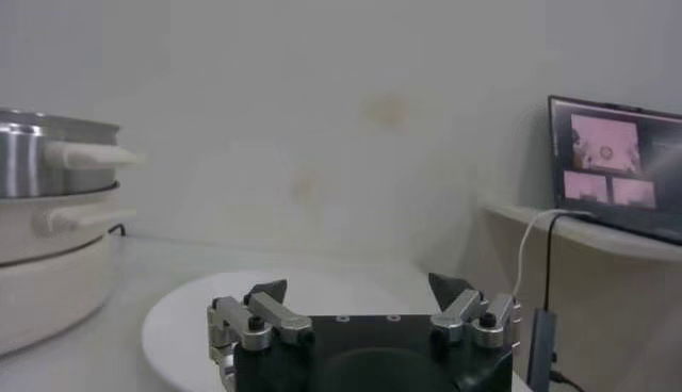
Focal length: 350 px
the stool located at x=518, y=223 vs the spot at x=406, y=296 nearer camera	Stool not found.
farther object (the spot at x=477, y=355 | the spot at x=87, y=287)	The spot at x=87, y=287.
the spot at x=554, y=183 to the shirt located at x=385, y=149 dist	Not in frame.
point-to-point distance the spot at x=76, y=175–the plate located at x=180, y=319	0.184 m.
